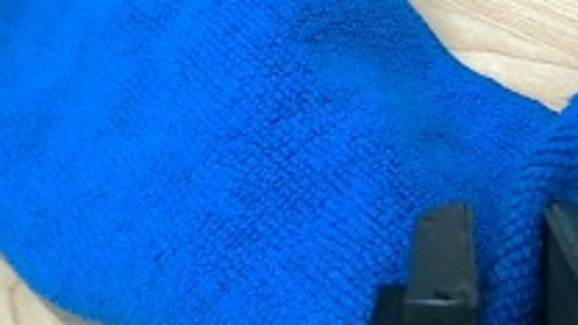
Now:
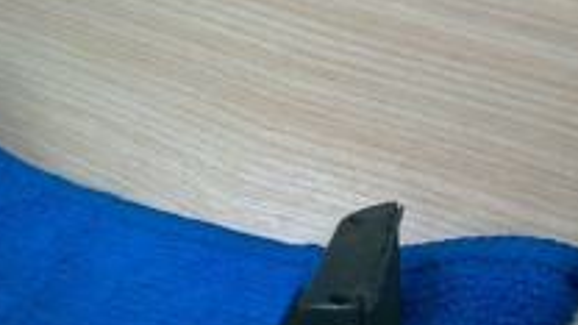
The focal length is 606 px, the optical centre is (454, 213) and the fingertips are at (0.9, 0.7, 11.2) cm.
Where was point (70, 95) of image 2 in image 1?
out of view
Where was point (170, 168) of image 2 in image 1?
[566, 30]
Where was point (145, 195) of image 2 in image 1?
[545, 48]
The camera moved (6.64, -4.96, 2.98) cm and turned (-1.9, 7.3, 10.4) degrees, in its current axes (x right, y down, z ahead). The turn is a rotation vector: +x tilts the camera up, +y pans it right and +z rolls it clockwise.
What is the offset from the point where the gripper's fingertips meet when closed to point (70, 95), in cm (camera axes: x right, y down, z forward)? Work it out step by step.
Match in image 1: out of view, so can't triangulate
Depth by eye ≈ 15.6 cm
Right of the camera = (x - centre x) · depth / focal length = (70 - 454) · 15.6 / 606 = -9.9 cm
Down from the camera = (y - centre y) · depth / focal length = (95 - 213) · 15.6 / 606 = -3.0 cm
From the fingertips = (right, down, depth) - fingertips = (-9.9, -3.0, 15.6) - (0.9, 0.7, 11.2) = (-10.8, -3.7, 4.4) cm
Would the fingertips close on that exact spot? no
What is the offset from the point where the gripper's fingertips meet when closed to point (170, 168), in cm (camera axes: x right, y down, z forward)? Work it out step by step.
Match in image 1: (566, 30)
Lens distortion: small
With the camera's turn undone = (566, 30) rotated by (1.9, -7.3, -10.4) degrees = (452, 0)
Disparity in x = 452 - 170 = 282 px
Pixels from centre = 452 - 454 = -2 px
Depth = (focal length · move right - pixels from centre · move ahead) / disparity = (606 · 6.64 - (-2) · 2.98) / 282 = (4023.84 - (-5.96)) / 282 = 4029.8 / 282 = 14.3 cm
Right of the camera = (x - centre x) · depth / focal length = (170 - 454) · 14.3 / 606 = -6.7 cm
Down from the camera = (y - centre y) · depth / focal length = (168 - 213) · 14.3 / 606 = -1.1 cm
From the fingertips = (right, down, depth) - fingertips = (-6.7, -1.1, 14.3) - (0.9, 0.7, 11.2) = (-7.6, -1.8, 3.1) cm
Would the fingertips close on that exact spot? no
